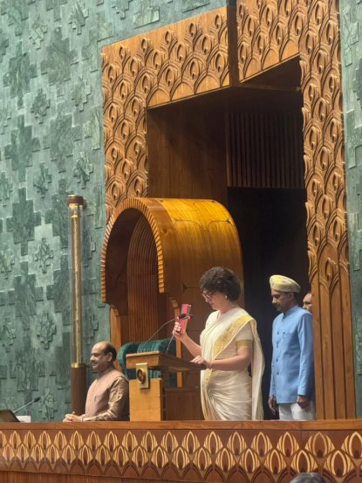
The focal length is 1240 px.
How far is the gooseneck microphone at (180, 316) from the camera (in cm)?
994.9
